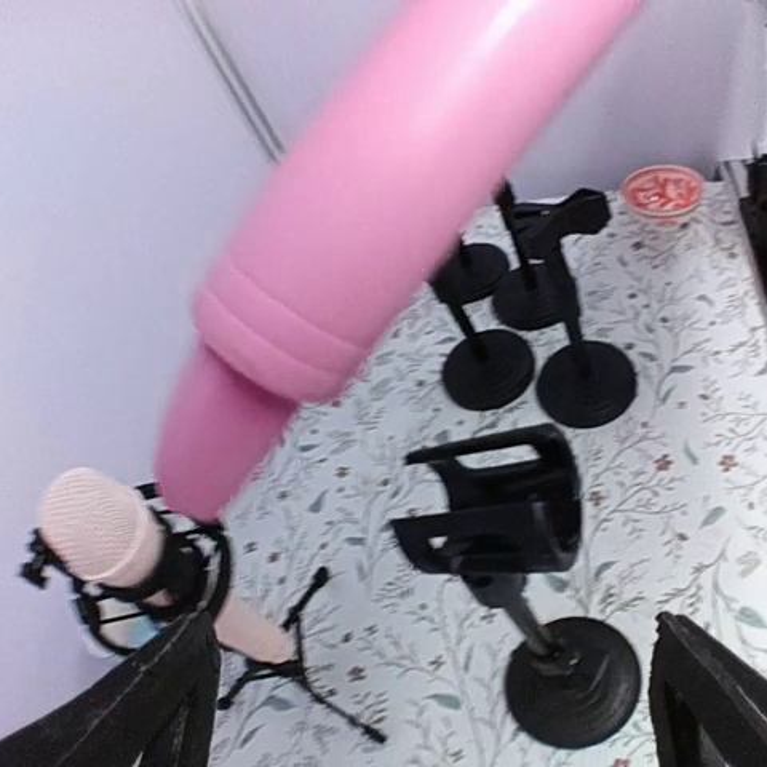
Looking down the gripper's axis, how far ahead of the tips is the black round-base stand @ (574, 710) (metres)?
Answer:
The approach depth from the fingertips to the black round-base stand @ (574, 710) is about 0.150 metres.
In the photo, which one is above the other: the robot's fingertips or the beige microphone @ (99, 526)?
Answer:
The beige microphone @ (99, 526) appears above the robot's fingertips in the photo.
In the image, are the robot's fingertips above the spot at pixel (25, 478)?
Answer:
No.
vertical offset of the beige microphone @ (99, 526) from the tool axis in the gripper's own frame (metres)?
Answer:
In the gripper frame, the vertical correction needed to align with the beige microphone @ (99, 526) is 0.059 metres down.
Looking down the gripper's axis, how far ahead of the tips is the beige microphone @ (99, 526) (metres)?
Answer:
The approach depth from the fingertips to the beige microphone @ (99, 526) is about 0.092 metres.
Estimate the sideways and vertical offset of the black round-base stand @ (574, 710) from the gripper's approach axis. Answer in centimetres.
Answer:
The in-plane displacement from the gripper axis to the black round-base stand @ (574, 710) amounts to 11.1 centimetres to the right and 29.9 centimetres down.
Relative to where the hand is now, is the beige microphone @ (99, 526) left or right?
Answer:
For alignment with the beige microphone @ (99, 526), the direction of travel is left.
